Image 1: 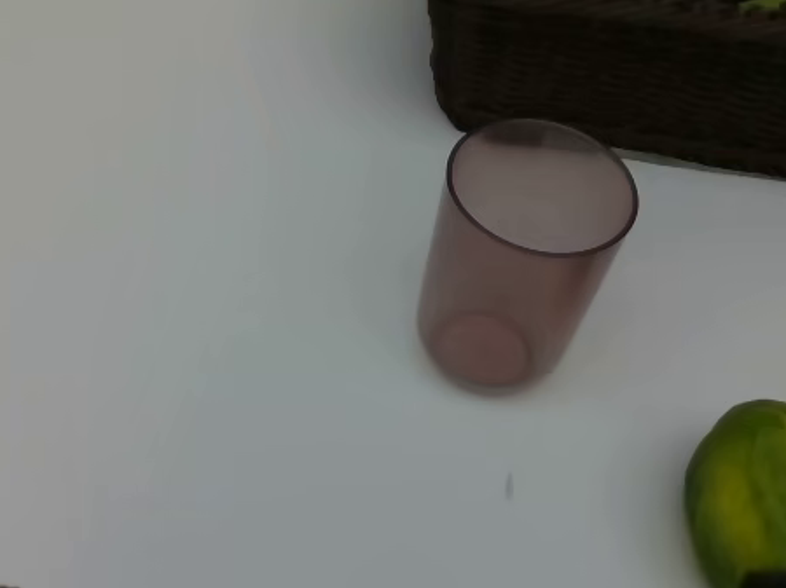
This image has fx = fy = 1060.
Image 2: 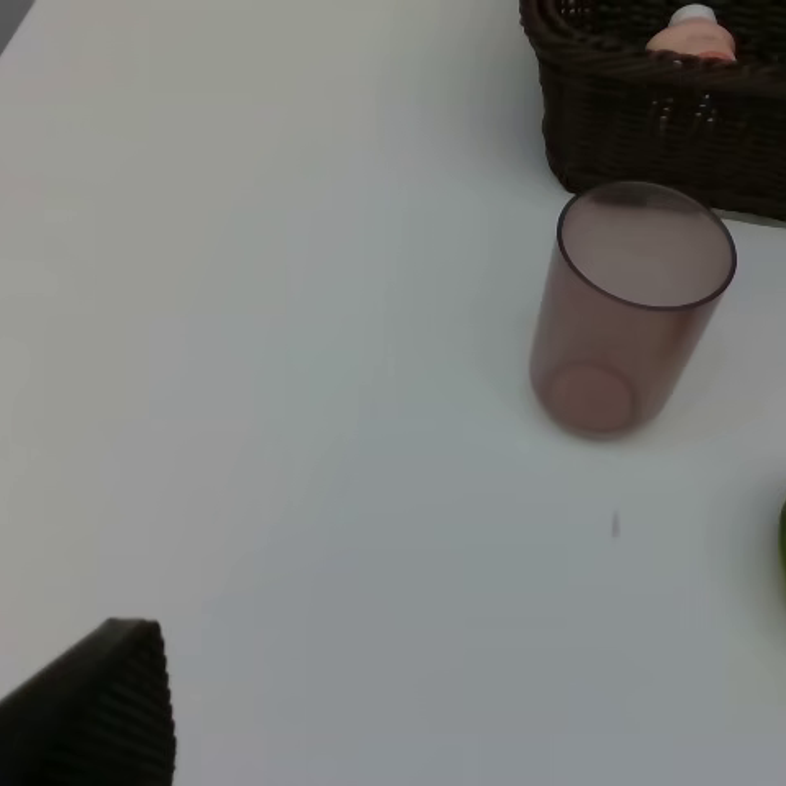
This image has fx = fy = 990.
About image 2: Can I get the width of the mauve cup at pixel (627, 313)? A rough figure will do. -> I'd estimate 6cm.
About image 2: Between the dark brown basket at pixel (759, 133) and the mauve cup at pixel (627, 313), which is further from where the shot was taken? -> The dark brown basket, it's more distant.
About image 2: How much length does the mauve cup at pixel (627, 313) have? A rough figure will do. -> That's around 11cm.
